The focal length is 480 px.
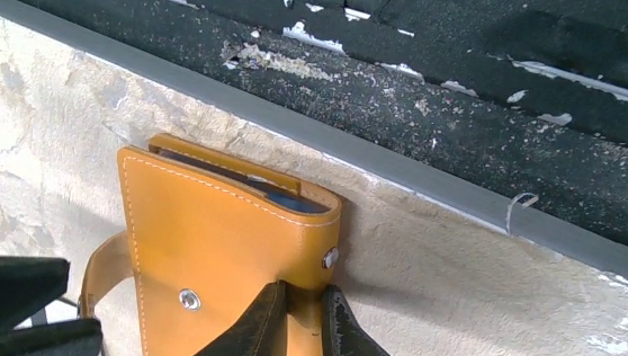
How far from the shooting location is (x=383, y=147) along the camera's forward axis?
144mm

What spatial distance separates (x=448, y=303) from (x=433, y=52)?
69 mm

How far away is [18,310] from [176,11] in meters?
0.111

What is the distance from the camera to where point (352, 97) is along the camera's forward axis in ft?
0.471

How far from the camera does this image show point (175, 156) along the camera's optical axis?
0.156m

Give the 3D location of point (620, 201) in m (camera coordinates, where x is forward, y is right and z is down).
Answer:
(0.116, 0.076, 0.006)

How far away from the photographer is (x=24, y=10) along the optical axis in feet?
0.625

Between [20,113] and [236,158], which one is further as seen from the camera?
[20,113]

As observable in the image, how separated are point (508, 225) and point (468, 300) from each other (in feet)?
0.084

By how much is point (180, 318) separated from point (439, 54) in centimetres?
12.8

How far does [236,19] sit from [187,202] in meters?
0.055

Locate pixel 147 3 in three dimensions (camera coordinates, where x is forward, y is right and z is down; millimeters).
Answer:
(170, -56, -58)

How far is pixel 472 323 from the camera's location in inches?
5.17

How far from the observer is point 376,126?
14.3 cm

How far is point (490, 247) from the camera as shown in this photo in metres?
0.120

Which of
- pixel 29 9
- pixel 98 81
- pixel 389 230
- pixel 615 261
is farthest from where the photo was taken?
pixel 29 9

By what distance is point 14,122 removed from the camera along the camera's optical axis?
20.8 centimetres

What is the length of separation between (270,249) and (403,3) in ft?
0.241

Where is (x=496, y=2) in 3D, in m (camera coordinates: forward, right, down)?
(0.096, 0.036, -0.034)

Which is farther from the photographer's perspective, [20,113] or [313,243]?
[20,113]

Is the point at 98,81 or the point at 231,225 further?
the point at 98,81

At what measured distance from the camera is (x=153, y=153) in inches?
6.03

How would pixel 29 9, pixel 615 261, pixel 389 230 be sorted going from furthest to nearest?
pixel 29 9
pixel 389 230
pixel 615 261
